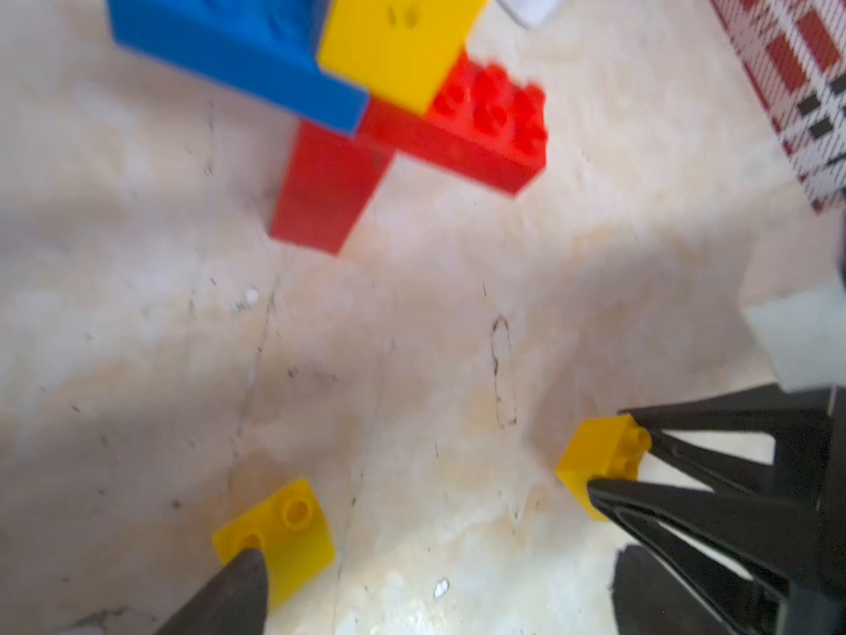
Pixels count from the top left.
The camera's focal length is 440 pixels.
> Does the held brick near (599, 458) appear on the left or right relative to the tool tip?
Right.
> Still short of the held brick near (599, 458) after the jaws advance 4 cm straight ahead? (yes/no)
Yes.
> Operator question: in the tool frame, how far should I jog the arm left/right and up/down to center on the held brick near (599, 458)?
6.9 cm right, then 4.6 cm down.
